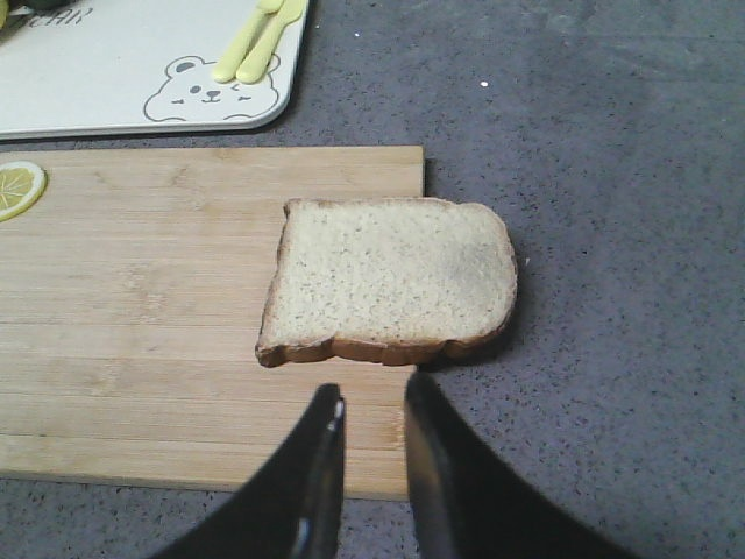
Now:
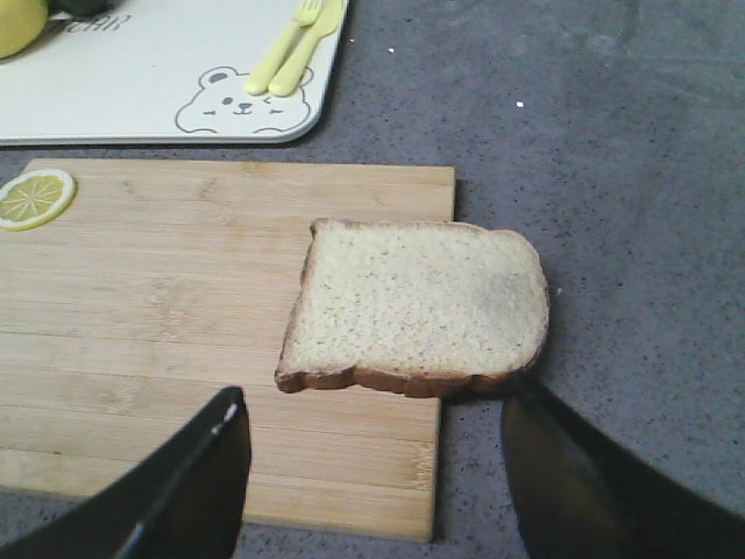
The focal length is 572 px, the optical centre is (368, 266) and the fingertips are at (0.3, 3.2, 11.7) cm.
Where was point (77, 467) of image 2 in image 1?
[63, 448]
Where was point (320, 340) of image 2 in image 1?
[298, 315]
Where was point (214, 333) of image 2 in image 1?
[194, 314]
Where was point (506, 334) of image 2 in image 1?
[477, 301]
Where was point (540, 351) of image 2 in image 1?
[510, 315]
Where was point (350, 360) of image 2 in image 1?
[329, 332]
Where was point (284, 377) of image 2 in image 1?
[264, 351]
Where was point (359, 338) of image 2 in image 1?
[336, 311]
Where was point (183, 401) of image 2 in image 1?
[165, 380]
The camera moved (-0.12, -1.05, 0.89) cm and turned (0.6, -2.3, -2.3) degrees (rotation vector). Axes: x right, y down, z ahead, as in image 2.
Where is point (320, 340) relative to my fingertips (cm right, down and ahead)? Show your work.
Same point in image 1: (298, 315)
Lens distortion: small
Without the rotation = (298, 315) rotated by (-0.6, 2.3, 2.3) degrees = (319, 318)
Disparity in y = 318 - 340 = -22 px
Pixels from centre = 318 - 266 = 52 px
Depth = (focal length × move down - pixels from centre × move ahead) / disparity = (572 × (-1.05) - 52 × 0.89) / (-22) = (-600.6 - 46.28) / (-22) = -646.88 / (-22) = 29.4 cm
Right of the camera = (x - centre x) × depth / focal length = (320 - 368) × 29.4 / 572 = -2.5 cm
Down from the camera = (y - centre y) × depth / focal length = (340 - 266) × 29.4 / 572 = 3.8 cm
Offset = (right, down, depth) - fingertips = (-2.5, 3.8, 29.4) - (0.3, 3.2, 11.7) = (-2.8, 0.6, 17.7) cm
If I closed now, would that point be between the fingertips? no
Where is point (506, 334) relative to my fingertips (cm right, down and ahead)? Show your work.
Same point in image 1: (477, 301)
Lens distortion: small
Without the rotation = (477, 301) rotated by (-0.6, 2.3, 2.3) degrees = (499, 312)
Disparity in y = 312 - 334 = -22 px
Pixels from centre = 312 - 266 = 46 px
Depth = (focal length × move down - pixels from centre × move ahead) / disparity = (572 × (-1.05) - 46 × 0.89) / (-22) = (-600.6 - 40.94) / (-22) = -641.54 / (-22) = 29.2 cm
Right of the camera = (x - centre x) × depth / focal length = (506 - 368) × 29.2 / 572 = 7.0 cm
Down from the camera = (y - centre y) × depth / focal length = (334 - 266) × 29.2 / 572 = 3.5 cm
Offset = (right, down, depth) - fingertips = (7.0, 3.5, 29.2) - (0.3, 3.2, 11.7) = (6.7, 0.3, 17.5) cm
If I closed now, would that point be between the fingertips? no
